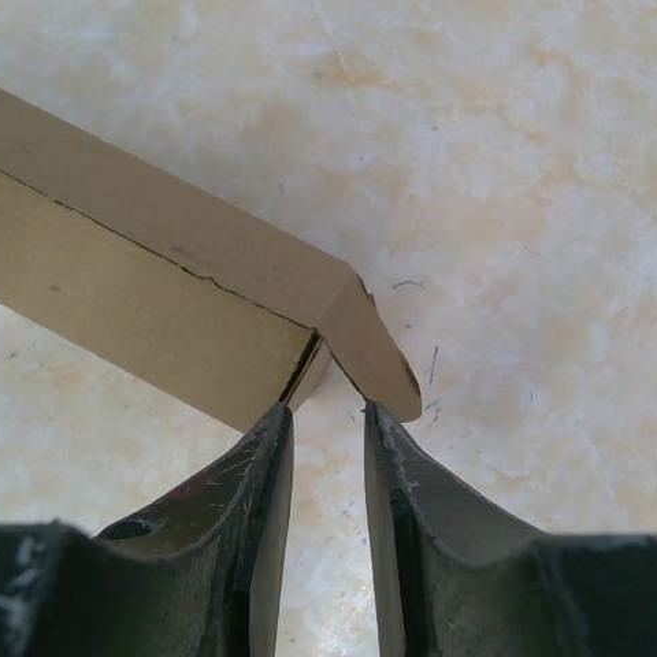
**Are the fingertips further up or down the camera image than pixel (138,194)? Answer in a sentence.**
In the camera image, the fingertips appear further down.

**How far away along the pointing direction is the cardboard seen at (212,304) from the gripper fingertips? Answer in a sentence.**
The cardboard lies ahead of the gripper tips, along the gripper axis, by 52 millimetres.

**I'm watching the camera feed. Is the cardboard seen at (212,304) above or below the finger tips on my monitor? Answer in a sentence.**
In the 2D image, the cardboard seen at (212,304) is above the finger tips.

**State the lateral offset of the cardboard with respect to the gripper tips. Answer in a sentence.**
The lateral offset of the cardboard from the gripper fingertips is 39 millimetres to the left.

